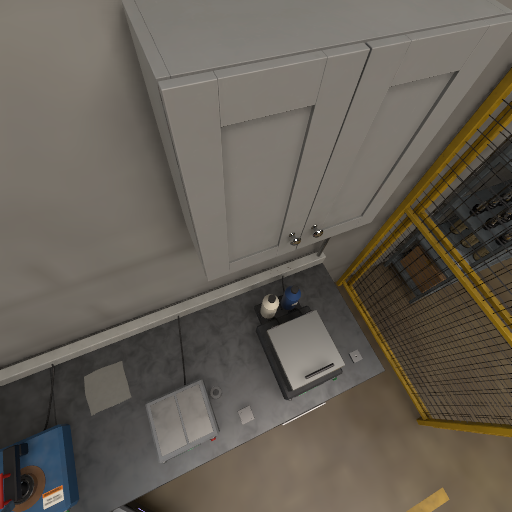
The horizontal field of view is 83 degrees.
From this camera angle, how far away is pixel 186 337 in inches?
57.30

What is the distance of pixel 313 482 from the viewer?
190.6 cm

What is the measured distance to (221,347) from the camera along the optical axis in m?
1.443

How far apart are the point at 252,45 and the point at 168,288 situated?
1.097 m

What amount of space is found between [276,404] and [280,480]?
979 millimetres

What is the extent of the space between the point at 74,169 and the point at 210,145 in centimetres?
37.8

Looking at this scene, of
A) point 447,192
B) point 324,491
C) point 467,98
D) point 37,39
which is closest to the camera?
point 37,39

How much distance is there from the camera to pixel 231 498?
6.050ft

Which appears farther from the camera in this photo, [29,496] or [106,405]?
[106,405]

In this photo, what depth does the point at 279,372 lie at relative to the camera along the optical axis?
4.362ft

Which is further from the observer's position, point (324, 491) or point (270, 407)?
point (324, 491)

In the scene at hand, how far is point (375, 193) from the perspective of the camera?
2.715 feet

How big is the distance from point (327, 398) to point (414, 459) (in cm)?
124.3

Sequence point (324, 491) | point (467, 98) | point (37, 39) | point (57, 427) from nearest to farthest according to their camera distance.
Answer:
1. point (37, 39)
2. point (467, 98)
3. point (57, 427)
4. point (324, 491)

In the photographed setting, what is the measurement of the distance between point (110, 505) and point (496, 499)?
2.420 metres

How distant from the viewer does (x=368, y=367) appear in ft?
4.720

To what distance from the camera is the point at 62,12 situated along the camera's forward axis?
40.8 cm

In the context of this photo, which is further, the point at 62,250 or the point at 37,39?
the point at 62,250

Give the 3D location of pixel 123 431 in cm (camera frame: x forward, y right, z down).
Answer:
(125.7, -58.4, 77.3)

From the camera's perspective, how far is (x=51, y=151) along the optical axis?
569 millimetres

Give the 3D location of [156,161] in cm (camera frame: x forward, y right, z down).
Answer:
(69.0, -24.1, -22.9)

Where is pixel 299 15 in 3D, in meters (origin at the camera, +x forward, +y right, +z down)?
(0.429, 0.065, -0.362)

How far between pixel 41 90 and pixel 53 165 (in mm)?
160
